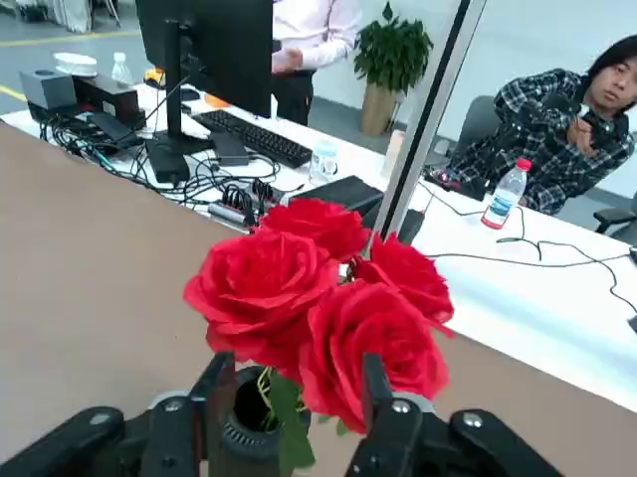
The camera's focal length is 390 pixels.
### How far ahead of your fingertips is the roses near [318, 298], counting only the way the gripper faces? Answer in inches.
2.1

